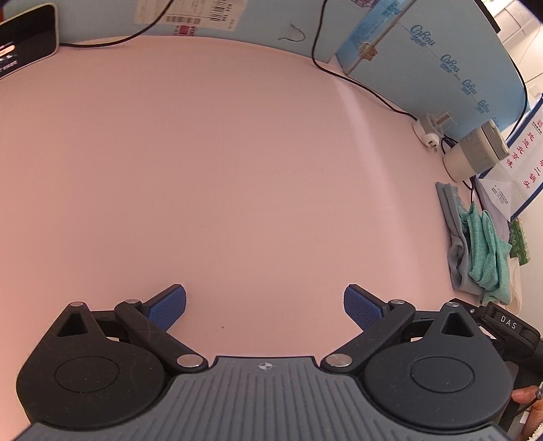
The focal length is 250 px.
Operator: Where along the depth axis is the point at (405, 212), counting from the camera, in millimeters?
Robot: 277 mm
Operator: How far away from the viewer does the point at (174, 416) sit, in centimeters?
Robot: 4.0 cm
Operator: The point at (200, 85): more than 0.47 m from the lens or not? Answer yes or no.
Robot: No
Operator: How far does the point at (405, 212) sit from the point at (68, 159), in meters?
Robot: 0.347 m
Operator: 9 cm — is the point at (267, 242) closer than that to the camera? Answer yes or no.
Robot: No
